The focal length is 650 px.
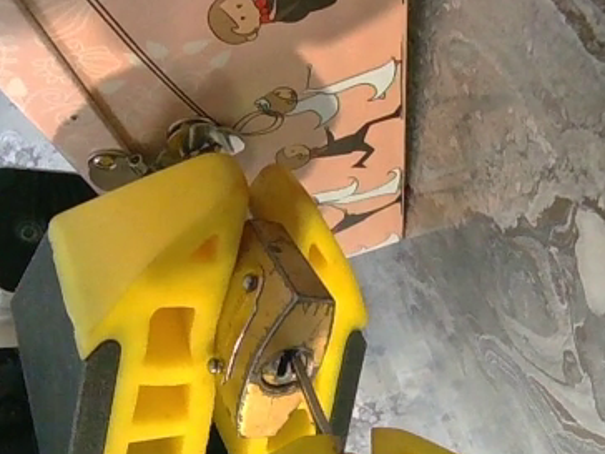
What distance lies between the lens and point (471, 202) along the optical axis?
155mm

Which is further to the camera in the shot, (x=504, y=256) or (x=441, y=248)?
(x=441, y=248)

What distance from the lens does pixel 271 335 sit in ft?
0.324

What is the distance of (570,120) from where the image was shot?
0.304 ft

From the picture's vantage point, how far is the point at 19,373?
15.6 cm

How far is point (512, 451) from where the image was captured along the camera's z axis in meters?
0.188

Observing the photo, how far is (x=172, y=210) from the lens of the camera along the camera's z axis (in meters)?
0.112

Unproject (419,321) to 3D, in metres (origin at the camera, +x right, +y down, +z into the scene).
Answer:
(0.052, 0.042, 0.284)

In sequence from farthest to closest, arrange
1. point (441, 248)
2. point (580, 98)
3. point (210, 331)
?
point (441, 248) > point (210, 331) > point (580, 98)

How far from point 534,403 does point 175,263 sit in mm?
96

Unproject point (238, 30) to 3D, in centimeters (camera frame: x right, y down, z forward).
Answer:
(-1.3, -3.9, 12.9)

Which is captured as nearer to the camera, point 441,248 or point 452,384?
point 441,248

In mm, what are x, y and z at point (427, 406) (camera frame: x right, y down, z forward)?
(67, 95, 341)

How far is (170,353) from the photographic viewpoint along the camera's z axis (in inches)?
4.30

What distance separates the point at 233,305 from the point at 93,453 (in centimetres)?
3.2

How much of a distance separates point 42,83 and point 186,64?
0.090ft

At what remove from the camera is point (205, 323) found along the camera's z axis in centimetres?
11.0

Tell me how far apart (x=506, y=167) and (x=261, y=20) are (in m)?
0.056

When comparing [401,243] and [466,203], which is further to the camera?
[401,243]

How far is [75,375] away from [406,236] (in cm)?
16.9

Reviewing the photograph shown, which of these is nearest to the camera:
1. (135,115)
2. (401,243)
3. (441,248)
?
(135,115)

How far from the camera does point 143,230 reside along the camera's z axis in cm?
11.0

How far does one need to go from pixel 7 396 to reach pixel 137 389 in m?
0.060
